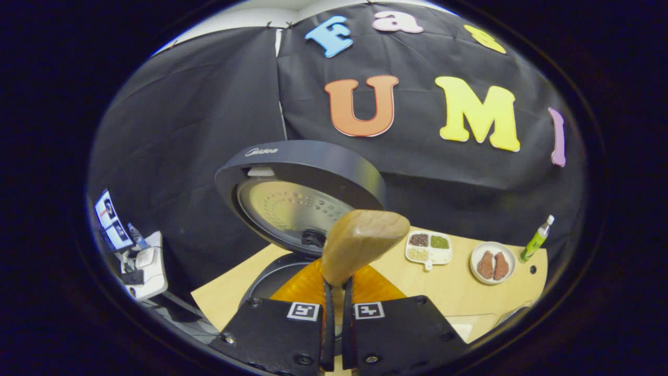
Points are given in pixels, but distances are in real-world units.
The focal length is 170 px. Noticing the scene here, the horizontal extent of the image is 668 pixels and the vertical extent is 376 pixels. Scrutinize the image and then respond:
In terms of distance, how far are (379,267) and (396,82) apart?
742 mm

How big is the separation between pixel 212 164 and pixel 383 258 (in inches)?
42.10

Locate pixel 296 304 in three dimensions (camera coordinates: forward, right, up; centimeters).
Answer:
(6.4, -1.9, -6.4)

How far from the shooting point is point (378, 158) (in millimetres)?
656

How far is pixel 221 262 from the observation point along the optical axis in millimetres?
924

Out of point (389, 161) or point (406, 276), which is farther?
point (389, 161)

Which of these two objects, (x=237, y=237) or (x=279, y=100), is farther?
(x=237, y=237)

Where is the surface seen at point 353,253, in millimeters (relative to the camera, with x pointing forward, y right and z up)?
(78, 10, -35)

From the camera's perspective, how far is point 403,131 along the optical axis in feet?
1.871

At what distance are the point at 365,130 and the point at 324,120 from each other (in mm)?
182

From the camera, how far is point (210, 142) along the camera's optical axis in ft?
2.578

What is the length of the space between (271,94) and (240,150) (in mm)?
392

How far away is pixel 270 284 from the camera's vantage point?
246 millimetres

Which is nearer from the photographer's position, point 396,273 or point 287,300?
point 287,300

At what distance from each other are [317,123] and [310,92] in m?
0.172

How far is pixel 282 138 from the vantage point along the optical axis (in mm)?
757

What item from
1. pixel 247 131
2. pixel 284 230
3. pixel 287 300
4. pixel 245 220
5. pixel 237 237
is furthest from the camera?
pixel 237 237

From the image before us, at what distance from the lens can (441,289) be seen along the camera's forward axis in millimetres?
315

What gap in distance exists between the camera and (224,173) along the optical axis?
13.9cm

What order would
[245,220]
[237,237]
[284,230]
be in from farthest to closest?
[237,237]
[284,230]
[245,220]

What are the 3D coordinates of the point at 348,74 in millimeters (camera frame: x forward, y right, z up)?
(522, 58, 535)

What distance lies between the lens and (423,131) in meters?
0.535

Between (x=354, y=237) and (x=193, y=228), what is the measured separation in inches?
45.73
